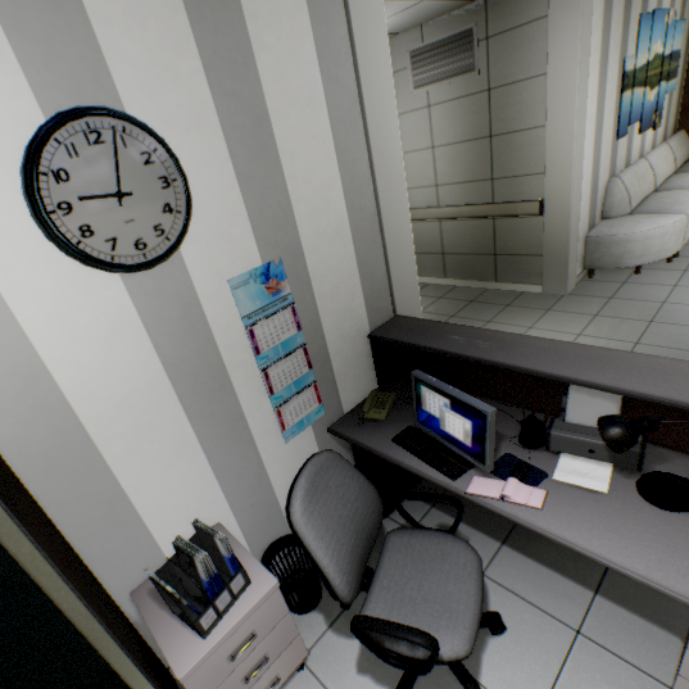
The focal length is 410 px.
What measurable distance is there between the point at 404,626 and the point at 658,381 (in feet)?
4.64

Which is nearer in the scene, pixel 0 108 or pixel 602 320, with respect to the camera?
pixel 0 108

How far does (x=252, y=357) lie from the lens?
217cm

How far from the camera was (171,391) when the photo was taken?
1.88 meters

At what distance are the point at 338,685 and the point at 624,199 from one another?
20.6 feet

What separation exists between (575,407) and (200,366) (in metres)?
1.84

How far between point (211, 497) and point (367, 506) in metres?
0.86

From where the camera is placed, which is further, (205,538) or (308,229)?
(308,229)

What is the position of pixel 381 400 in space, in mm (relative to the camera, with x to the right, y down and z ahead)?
(234, 369, 2662)

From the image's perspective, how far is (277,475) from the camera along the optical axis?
2447 mm

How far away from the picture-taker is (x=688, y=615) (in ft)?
6.63

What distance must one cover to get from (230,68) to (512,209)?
4.38 meters

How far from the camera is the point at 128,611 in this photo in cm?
191

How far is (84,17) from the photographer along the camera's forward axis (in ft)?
4.68

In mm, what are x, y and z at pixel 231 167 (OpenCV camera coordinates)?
(-526, -815, 1906)

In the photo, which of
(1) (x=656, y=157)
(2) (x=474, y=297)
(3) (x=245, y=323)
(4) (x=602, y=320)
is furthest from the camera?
(1) (x=656, y=157)

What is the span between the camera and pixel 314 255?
235 centimetres

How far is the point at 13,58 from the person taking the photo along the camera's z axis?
1312 mm

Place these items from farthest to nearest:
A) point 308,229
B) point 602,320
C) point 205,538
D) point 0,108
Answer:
point 602,320 → point 308,229 → point 205,538 → point 0,108

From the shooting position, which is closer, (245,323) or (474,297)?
(245,323)

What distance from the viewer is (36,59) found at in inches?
53.3

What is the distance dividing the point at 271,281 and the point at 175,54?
101 cm

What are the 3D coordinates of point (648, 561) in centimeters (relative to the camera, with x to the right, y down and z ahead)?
(111, 80, 153)
